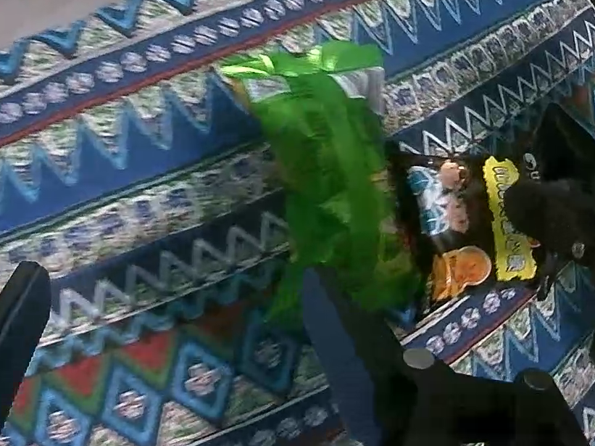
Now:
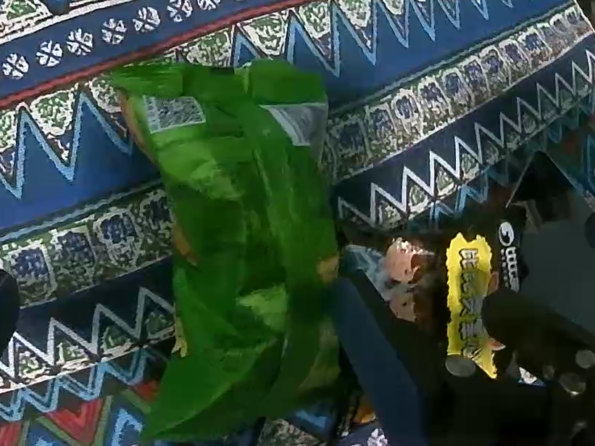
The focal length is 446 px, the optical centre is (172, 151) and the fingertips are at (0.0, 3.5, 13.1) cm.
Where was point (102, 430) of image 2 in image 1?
[170, 358]
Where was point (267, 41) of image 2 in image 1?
[338, 30]
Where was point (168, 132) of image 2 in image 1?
[264, 100]
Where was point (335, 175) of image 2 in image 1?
[397, 126]
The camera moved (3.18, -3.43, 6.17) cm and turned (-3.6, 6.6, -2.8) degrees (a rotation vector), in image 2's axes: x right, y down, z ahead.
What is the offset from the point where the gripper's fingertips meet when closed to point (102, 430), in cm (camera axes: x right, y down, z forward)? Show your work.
Same point in image 1: (170, 358)
Lens distortion: too large to triangulate
Depth: about 14.8 cm
Right of the camera: about -2.7 cm
Down from the camera: about 10.9 cm
Offset = (right, down, depth) - fingertips = (-2.7, 10.9, 14.8) - (0.0, 3.5, 13.1) = (-2.7, 7.4, 1.7) cm
Would closing now pinch that exact spot? no
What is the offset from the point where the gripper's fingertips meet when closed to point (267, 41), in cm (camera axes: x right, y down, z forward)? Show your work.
Same point in image 1: (338, 30)
Lens distortion: too large to triangulate
Depth: about 18.2 cm
Right of the camera: about 4.0 cm
Down from the camera: about -4.7 cm
Offset = (right, down, depth) - fingertips = (4.0, -4.7, 18.2) - (0.0, 3.5, 13.1) = (4.0, -8.2, 5.1) cm
Would closing now pinch that exact spot? no
